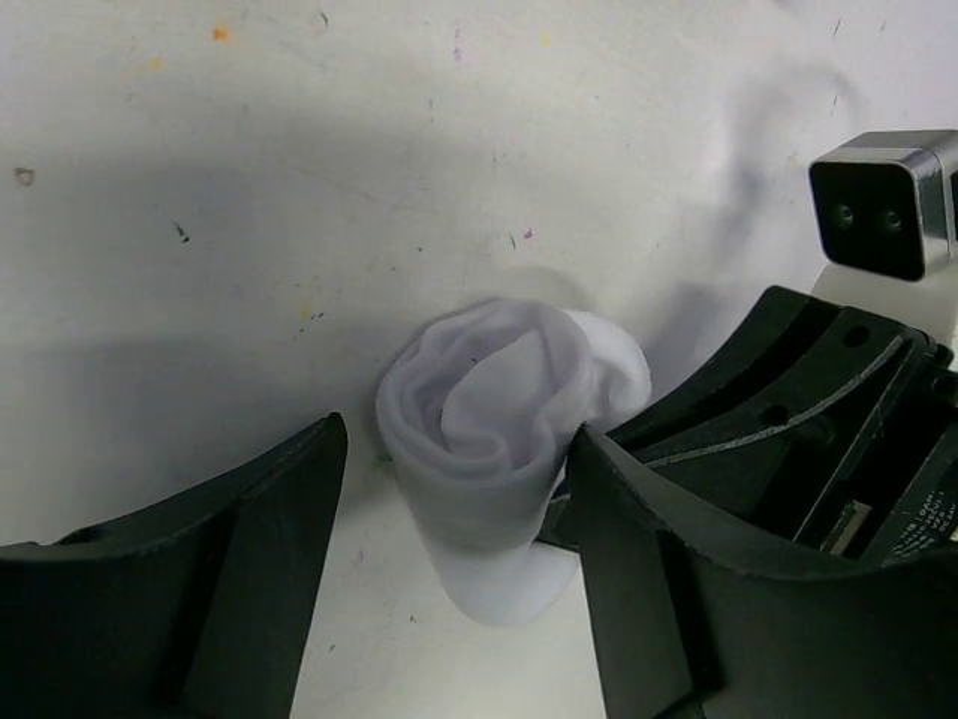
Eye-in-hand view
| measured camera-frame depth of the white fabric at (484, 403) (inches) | 6 |
